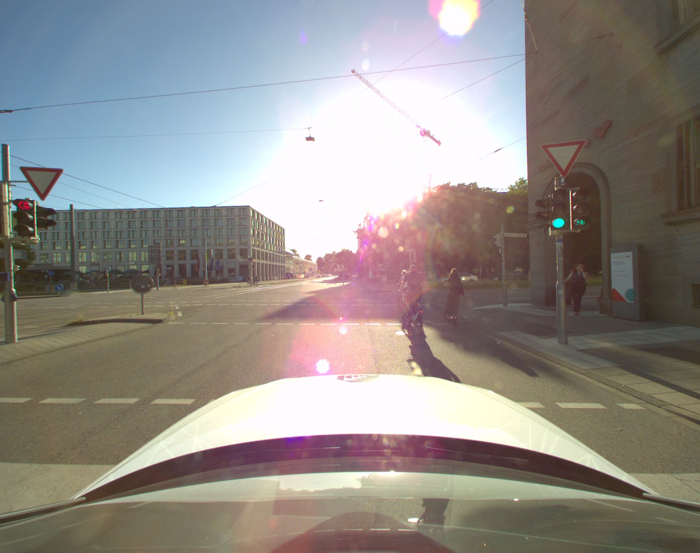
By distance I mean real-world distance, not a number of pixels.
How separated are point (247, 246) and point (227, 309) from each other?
73500mm

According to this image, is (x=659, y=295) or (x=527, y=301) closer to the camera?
(x=659, y=295)

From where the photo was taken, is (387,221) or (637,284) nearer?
(637,284)

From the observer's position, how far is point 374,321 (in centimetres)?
845

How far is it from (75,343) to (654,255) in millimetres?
13904

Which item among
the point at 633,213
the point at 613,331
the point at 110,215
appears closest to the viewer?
the point at 613,331

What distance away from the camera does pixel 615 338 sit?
5464 mm

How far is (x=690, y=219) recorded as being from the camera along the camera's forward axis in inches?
229

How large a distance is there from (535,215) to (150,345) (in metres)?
9.02

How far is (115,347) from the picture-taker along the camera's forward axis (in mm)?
5573

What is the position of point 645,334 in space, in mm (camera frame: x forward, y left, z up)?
(5527, -6140, -1235)

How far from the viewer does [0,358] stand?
4.81 metres

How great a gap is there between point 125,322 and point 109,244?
9874 cm

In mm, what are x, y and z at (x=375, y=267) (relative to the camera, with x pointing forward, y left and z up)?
(77830, -6092, 2086)

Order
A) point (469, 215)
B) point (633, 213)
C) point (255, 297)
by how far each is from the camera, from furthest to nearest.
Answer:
point (469, 215), point (255, 297), point (633, 213)

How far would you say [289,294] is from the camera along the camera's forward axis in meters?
19.5

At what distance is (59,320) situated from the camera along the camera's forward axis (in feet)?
31.4

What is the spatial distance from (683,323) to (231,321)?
11922 mm

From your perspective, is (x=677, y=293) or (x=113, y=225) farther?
(x=113, y=225)

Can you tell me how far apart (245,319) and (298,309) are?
270 cm

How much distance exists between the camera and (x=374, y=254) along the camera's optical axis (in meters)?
42.8

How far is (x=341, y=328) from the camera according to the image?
7691mm

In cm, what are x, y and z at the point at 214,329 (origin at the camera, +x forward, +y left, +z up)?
(736, 395, -152)
